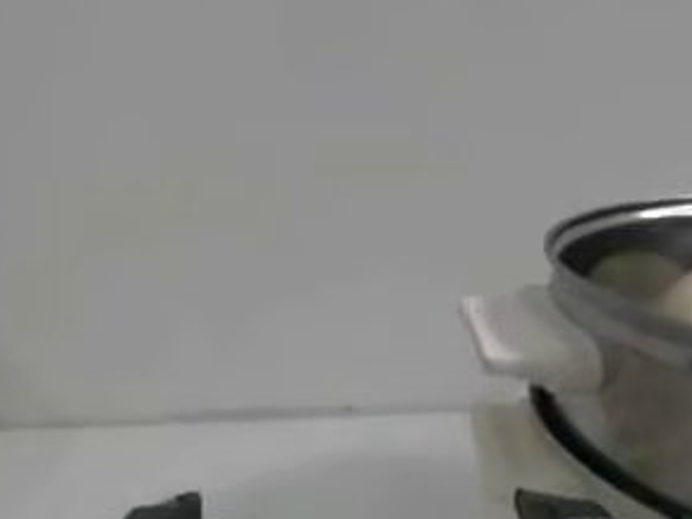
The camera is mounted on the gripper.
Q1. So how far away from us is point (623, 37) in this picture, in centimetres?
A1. About 63.9 cm from the camera.

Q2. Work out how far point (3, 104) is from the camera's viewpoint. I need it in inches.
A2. 24.7 in, roughly.

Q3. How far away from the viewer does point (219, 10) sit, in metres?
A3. It's 0.619 m away.

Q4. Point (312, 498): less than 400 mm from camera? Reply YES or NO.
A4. NO

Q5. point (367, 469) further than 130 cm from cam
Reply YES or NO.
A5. NO

